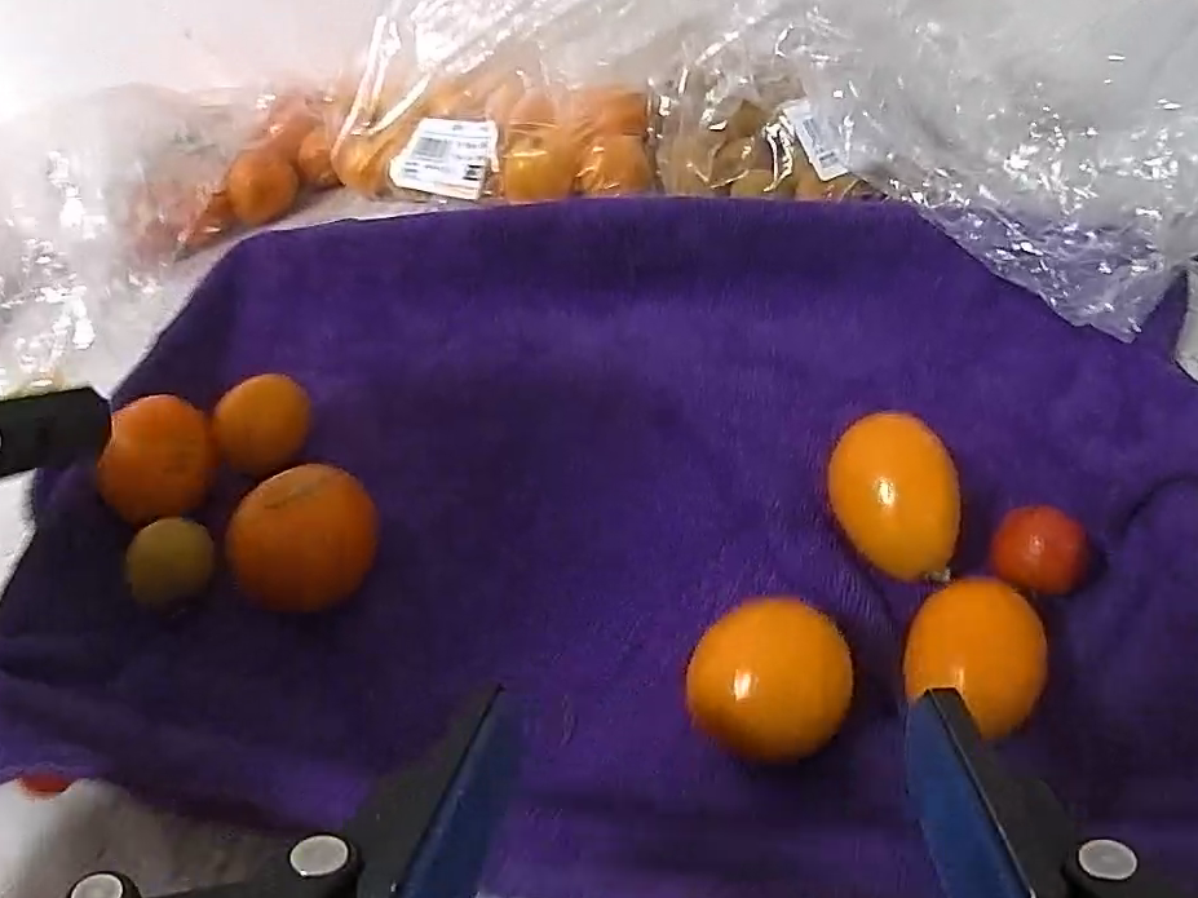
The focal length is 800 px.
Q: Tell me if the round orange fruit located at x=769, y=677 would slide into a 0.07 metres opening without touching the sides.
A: yes
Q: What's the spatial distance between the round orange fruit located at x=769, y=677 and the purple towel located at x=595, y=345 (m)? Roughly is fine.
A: 0.14 metres
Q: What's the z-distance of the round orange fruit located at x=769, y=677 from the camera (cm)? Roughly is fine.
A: 15 centimetres
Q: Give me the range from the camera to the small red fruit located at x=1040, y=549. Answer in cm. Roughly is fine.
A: 18 centimetres
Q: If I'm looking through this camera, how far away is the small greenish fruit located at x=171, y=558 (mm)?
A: 193 millimetres
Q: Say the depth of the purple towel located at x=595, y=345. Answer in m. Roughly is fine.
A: 0.26 metres
